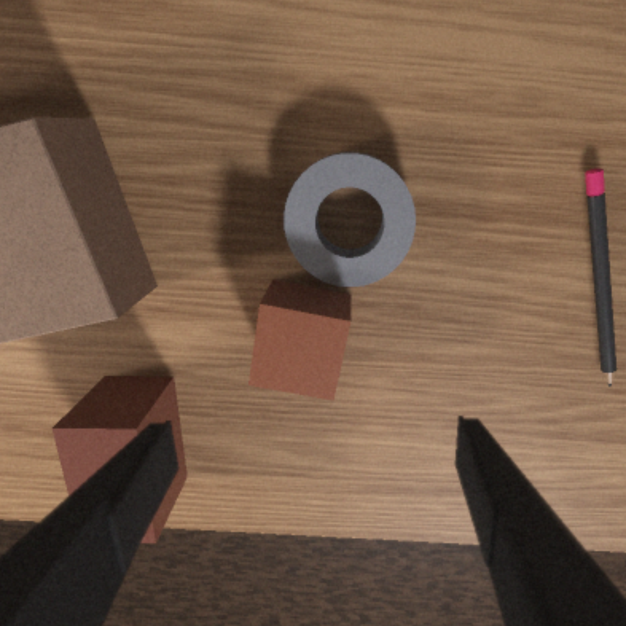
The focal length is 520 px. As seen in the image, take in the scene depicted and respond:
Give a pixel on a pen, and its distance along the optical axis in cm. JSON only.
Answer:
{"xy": [601, 271], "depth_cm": 25.1}

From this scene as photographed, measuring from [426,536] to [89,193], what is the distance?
0.270 meters

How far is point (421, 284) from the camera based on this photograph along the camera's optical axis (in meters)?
0.268

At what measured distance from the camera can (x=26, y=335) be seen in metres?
0.236

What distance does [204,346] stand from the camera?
0.946 ft

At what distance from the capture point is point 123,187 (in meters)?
0.264

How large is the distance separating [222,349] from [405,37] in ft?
0.575

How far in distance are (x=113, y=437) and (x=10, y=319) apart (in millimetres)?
67

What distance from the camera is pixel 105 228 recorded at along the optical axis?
9.44 inches

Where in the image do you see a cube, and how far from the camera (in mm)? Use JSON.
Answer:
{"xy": [300, 340], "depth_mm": 238}

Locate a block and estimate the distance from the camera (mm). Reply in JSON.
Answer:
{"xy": [113, 427], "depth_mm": 245}

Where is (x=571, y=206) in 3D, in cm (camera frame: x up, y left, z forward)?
(5.2, -12.6, 25.0)

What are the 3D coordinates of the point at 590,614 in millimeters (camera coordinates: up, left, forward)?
(-37, -34, 60)

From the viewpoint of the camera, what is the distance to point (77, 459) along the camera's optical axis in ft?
0.825

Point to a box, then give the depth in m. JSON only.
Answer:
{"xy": [16, 236], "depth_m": 0.222}

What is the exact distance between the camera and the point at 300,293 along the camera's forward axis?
0.258 metres

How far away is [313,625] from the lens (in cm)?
145.5

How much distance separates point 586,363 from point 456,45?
0.175 meters
